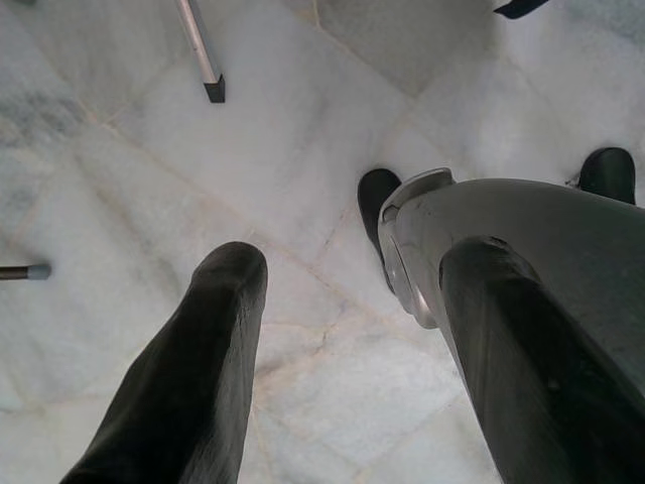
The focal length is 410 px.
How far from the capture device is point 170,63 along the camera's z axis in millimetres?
565

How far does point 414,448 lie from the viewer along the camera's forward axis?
0.656 metres

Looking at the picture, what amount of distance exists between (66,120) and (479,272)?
0.680 meters

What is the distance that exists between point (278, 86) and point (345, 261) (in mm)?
266

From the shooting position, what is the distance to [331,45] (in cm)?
55.3

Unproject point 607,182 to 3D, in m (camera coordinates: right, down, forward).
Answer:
(0.379, -0.090, 0.555)

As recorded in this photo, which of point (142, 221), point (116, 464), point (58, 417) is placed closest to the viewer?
point (116, 464)

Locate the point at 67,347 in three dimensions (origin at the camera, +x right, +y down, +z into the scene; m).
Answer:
(-0.426, 0.162, 0.660)

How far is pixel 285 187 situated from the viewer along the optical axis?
1.939 feet

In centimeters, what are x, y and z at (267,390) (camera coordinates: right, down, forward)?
(-9.6, 22.8, 65.1)

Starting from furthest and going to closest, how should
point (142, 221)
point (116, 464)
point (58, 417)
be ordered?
point (58, 417)
point (142, 221)
point (116, 464)

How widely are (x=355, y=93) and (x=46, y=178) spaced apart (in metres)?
0.476

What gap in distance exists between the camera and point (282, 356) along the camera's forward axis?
2.096 feet

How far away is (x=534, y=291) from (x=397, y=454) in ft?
2.219

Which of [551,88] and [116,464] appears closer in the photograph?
[116,464]

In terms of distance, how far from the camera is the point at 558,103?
55.4 centimetres

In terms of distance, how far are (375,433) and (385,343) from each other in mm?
154

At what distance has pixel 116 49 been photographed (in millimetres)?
565

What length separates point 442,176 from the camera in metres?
0.376

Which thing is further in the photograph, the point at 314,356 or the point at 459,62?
the point at 314,356

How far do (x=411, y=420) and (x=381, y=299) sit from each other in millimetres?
205

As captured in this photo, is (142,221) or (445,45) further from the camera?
(142,221)

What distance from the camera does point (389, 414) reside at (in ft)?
2.123
